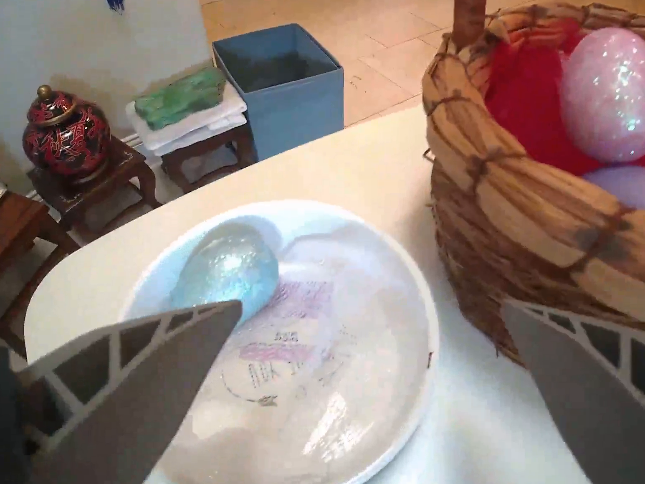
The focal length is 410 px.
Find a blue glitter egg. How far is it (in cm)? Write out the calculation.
Location: (223, 277)
Endpoints: (191, 253), (273, 294)
Apparent size = √((273 - 191)² + (294 - 253)²) = 92 px
Real size ≈ 4.4 cm
Distance from the camera = focal length · real size / apparent size = 410 · 4.4 / 92 = 19.6 cm
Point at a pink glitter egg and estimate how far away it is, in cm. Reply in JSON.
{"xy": [615, 95], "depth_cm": 13.6}
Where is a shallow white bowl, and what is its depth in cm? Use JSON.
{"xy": [416, 418], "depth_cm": 14.4}
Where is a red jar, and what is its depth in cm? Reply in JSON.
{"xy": [68, 139], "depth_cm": 87.0}
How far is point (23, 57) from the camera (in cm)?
91.1
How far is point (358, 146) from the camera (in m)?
0.32
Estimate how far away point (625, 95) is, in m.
0.14
